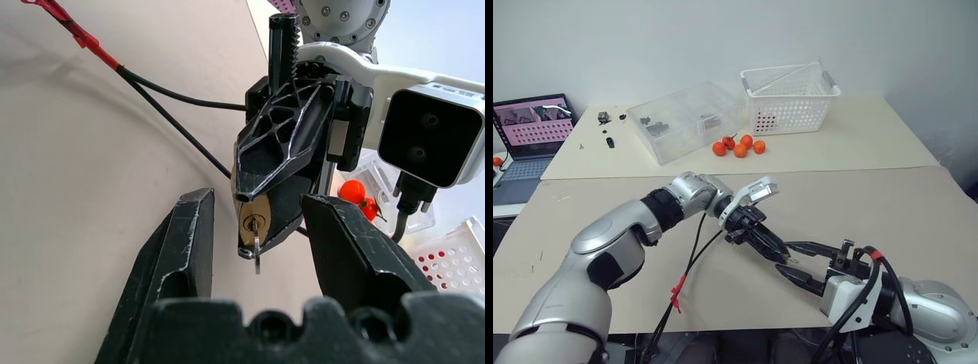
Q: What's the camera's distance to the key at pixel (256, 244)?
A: 109 millimeters
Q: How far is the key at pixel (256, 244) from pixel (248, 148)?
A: 35 millimeters
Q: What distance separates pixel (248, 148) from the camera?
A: 105 millimeters
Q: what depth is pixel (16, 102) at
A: 178 millimeters
